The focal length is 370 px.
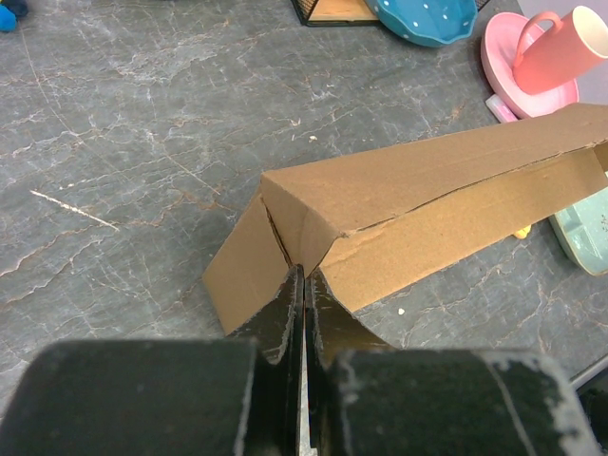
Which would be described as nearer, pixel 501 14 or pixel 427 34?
pixel 427 34

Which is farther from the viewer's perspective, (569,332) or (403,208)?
(569,332)

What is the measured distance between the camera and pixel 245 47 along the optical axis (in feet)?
1.295

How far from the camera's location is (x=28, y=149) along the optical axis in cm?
28.7

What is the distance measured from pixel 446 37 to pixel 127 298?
49.7 cm

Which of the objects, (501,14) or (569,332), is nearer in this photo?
(569,332)

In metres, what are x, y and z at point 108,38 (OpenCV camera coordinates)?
(-0.184, -0.174, 0.337)

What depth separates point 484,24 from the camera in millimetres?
591

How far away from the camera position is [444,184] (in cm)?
15.6

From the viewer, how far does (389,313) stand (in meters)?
0.376

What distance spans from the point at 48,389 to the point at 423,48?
0.577 meters

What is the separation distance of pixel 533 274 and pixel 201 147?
0.432m

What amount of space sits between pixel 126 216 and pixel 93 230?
0.087 feet

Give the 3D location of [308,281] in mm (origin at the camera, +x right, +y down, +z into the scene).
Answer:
(0, 18, 126)

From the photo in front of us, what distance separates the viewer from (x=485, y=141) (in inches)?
8.28

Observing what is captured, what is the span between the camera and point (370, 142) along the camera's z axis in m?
0.427

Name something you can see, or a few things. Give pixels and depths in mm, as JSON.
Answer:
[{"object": "box", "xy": [427, 190], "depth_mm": 150}]

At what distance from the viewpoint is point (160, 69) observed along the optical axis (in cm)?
34.9
